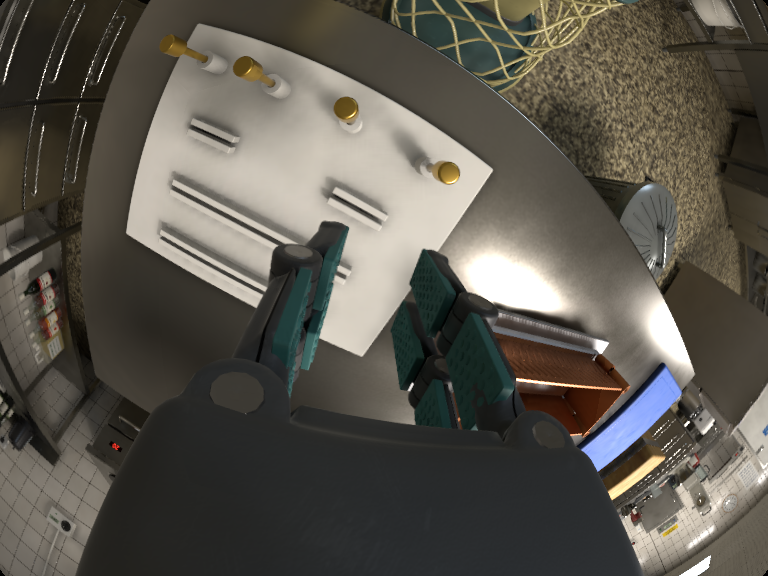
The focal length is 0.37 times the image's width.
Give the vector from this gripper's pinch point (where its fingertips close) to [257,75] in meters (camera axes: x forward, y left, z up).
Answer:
(0.001, 0.072, 0.135)

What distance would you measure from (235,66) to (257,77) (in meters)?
0.018

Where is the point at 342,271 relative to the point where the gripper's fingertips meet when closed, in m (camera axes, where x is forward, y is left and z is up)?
(0.127, 0.032, 0.020)

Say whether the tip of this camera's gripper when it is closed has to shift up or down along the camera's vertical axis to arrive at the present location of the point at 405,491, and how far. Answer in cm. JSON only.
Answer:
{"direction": "down", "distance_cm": 1.9}

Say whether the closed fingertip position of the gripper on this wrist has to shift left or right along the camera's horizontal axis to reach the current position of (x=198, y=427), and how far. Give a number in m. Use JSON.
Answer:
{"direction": "left", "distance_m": 0.016}

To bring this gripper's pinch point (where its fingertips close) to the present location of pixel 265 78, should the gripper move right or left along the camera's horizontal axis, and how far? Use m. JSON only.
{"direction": "left", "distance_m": 0.075}

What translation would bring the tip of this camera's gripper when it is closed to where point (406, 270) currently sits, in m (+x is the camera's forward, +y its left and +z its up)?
(0.143, -0.027, 0.022)

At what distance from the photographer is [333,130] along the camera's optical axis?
21.0 centimetres

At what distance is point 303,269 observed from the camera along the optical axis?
78mm

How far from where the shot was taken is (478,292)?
0.298 meters

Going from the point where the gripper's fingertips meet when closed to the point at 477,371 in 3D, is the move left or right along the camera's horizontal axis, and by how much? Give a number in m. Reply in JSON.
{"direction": "right", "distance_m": 0.030}

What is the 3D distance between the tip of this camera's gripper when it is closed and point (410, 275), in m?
0.150

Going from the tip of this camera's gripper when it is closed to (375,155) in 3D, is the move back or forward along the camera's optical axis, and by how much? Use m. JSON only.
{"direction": "forward", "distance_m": 0.093}

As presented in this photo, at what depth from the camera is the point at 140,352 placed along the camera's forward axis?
322mm

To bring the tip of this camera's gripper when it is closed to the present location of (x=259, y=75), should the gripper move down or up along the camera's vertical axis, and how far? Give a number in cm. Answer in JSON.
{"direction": "up", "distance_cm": 13.6}

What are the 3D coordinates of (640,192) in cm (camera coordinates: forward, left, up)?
(59.9, -79.0, 29.4)

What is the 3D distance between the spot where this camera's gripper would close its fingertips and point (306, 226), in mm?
148

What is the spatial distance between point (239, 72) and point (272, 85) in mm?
53

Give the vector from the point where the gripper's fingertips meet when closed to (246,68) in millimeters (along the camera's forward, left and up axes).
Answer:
(-12, 73, 131)
